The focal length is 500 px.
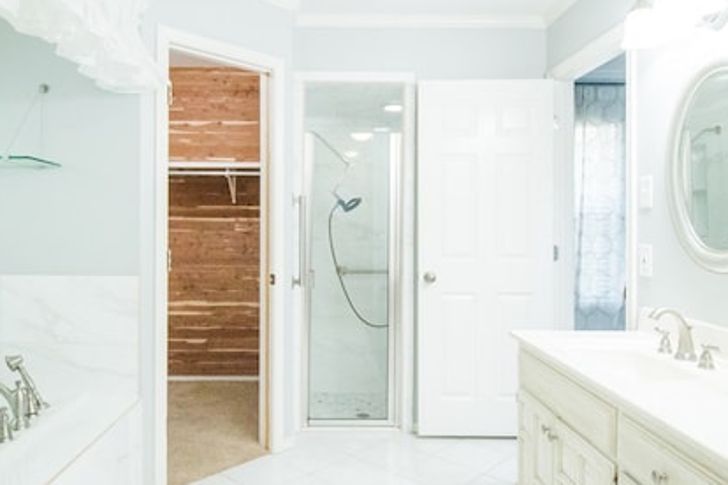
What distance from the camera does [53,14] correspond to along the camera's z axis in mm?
1445

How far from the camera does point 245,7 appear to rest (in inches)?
102

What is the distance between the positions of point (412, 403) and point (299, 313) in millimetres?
900

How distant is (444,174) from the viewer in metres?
2.97

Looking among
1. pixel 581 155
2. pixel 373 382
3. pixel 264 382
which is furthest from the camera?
pixel 581 155

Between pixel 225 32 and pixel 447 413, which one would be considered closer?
pixel 225 32

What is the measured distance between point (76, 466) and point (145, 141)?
4.44 feet

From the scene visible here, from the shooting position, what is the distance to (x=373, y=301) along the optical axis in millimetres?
3331

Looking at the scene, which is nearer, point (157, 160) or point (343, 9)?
point (157, 160)

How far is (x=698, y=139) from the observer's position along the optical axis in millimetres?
1883

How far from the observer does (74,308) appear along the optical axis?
2180 millimetres

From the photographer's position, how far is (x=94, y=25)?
1525mm

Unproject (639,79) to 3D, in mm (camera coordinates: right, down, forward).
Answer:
(1148, -688, 2188)

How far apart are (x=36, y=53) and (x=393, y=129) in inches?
78.9

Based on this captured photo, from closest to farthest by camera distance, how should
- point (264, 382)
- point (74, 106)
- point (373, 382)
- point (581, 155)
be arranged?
point (74, 106) → point (264, 382) → point (373, 382) → point (581, 155)

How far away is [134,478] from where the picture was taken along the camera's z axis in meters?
2.12

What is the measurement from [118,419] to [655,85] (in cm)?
249

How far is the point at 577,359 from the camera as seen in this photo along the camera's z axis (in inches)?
68.3

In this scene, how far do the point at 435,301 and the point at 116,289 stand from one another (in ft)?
5.65

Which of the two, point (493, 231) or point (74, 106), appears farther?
point (493, 231)

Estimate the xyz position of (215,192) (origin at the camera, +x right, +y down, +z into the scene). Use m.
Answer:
(-1.20, -0.40, 3.92)

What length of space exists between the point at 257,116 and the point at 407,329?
77.1 inches

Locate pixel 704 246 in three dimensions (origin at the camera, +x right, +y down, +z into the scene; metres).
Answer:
(1.18, 0.01, 1.86)
